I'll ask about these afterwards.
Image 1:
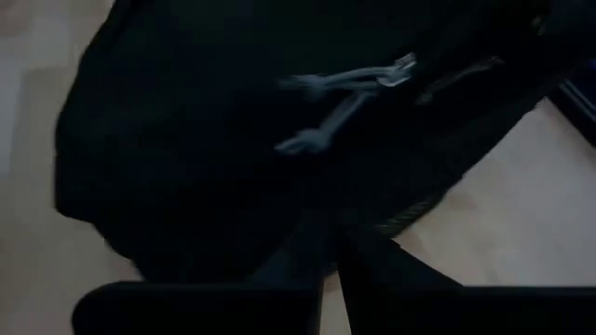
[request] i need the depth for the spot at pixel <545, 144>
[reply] 337 mm.
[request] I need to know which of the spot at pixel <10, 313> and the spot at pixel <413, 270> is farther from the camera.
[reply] The spot at pixel <10, 313>.
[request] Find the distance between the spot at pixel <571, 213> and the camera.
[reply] 292 mm.
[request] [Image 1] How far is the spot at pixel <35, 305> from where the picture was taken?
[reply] 226 mm.
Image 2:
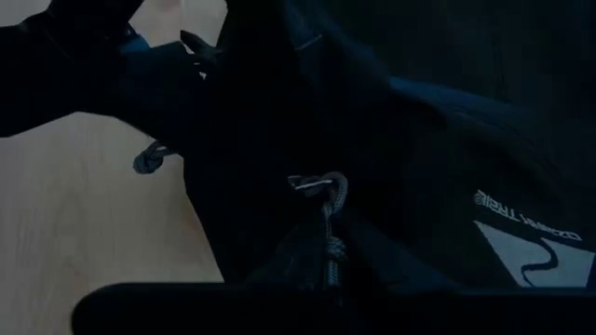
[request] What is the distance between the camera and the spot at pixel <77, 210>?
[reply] 210 mm.
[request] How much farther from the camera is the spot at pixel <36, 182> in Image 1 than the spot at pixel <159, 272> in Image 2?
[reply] 77 mm.
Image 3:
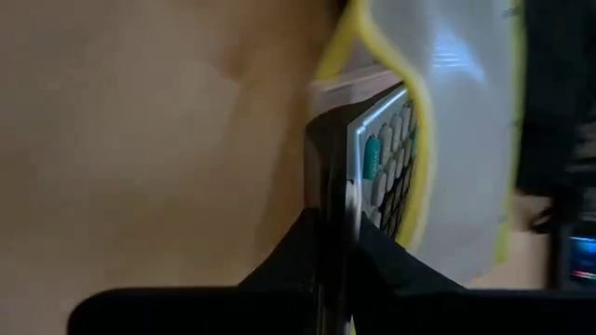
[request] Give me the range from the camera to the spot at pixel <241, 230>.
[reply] 210 mm.
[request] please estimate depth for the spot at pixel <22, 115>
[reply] 152 mm.
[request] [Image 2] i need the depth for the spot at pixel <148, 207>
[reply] 213 mm.
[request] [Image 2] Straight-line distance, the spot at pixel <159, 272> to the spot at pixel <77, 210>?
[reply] 76 mm.
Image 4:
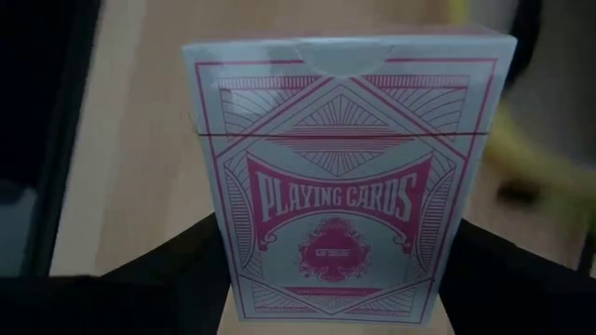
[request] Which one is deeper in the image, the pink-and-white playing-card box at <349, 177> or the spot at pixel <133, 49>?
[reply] The spot at pixel <133, 49>.
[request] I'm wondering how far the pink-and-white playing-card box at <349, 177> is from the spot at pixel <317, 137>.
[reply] 13 mm.
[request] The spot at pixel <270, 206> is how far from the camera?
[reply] 75 mm.
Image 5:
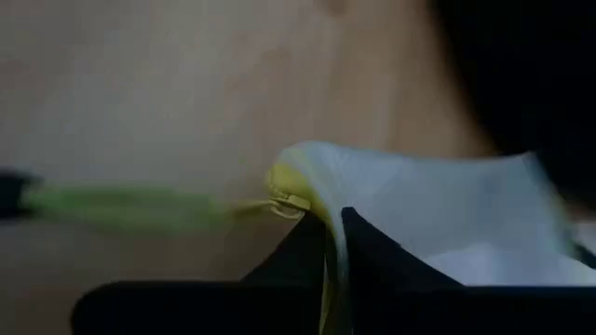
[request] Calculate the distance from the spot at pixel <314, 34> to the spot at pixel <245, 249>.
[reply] 104 mm.
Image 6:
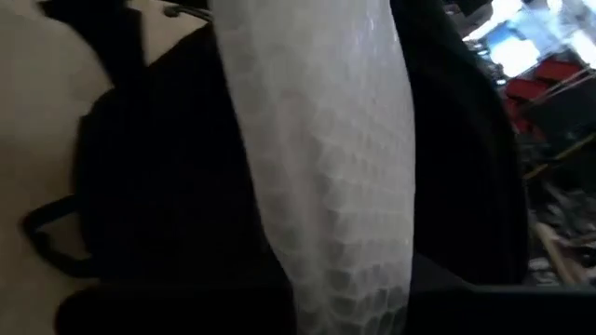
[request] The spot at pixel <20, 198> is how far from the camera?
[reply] 176 mm.
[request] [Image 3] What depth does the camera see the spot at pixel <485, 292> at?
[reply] 35 mm.
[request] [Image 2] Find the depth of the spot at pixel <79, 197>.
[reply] 214 mm.
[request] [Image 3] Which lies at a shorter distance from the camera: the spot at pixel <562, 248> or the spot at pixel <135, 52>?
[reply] The spot at pixel <135, 52>.
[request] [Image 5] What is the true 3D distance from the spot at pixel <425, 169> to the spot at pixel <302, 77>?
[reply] 82 mm.
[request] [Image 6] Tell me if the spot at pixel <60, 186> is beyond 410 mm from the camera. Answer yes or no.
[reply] No.
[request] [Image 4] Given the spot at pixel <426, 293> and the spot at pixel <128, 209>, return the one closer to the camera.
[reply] The spot at pixel <426, 293>.
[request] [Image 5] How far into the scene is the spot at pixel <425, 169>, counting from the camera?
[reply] 163 mm.
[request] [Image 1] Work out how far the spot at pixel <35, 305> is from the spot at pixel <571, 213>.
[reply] 472 mm.
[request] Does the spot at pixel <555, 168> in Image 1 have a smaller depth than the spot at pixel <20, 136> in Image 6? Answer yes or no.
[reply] No.
